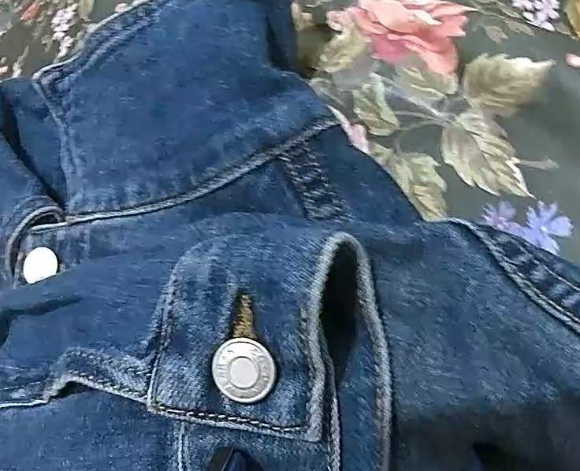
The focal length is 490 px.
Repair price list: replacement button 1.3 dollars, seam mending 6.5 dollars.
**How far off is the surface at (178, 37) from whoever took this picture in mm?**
156

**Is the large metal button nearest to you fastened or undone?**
Fastened

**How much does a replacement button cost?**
1.3 dollars

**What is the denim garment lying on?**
It is lying on a floral-patterned fabric.

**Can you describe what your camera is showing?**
A blue denim jacket with metal buttons and pale stitching lies on a dark fabric printed with flowers and leaves.

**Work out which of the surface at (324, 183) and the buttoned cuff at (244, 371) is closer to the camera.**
buttoned cuff at (244, 371)

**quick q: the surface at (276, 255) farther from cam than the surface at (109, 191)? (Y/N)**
N

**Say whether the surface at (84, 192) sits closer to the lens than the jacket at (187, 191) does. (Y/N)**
N

